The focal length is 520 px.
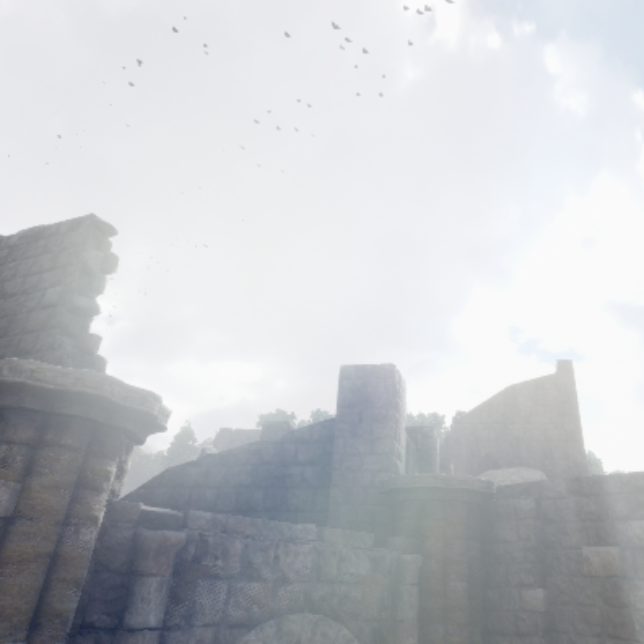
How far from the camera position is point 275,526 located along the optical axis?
773cm

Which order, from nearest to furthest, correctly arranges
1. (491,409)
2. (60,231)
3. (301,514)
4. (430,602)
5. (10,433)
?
(10,433) → (430,602) → (60,231) → (301,514) → (491,409)

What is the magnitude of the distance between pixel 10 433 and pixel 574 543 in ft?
27.7

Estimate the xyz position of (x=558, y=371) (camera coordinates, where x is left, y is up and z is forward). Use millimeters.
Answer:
(-20387, -4269, 42253)

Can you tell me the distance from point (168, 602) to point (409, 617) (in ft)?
13.6

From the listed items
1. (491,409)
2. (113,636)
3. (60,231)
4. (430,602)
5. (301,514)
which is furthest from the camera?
(491,409)

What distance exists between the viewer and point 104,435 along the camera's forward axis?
624cm

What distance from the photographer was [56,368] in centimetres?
584

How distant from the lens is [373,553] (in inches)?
345

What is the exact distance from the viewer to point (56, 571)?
18.5ft

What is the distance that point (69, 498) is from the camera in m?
5.83

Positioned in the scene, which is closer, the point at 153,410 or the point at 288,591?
the point at 153,410

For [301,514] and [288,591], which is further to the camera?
[301,514]

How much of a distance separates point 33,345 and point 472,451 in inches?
1498

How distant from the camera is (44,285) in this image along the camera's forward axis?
33.1 feet

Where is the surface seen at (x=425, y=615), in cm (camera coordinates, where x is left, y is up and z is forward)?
(-184, -500, 907)

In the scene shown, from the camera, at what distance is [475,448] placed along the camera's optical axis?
41.9m

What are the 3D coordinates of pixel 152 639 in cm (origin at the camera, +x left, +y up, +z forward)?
(174, -340, 618)

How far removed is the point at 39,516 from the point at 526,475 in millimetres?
35413

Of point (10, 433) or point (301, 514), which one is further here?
point (301, 514)

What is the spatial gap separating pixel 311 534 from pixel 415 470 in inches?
296

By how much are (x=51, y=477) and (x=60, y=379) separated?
95 centimetres

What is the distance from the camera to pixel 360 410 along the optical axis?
38.2 feet
